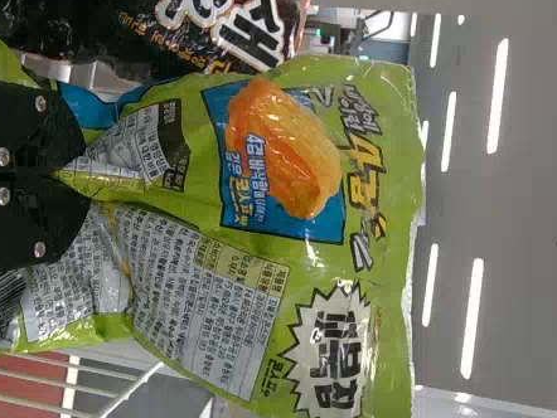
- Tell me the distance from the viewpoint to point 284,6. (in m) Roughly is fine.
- 0.26 meters.
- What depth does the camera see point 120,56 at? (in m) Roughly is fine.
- 0.22 meters from the camera.
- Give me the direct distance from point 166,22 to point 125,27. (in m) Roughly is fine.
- That's roughly 0.02 meters.
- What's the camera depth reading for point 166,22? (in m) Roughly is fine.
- Estimated at 0.22 meters.
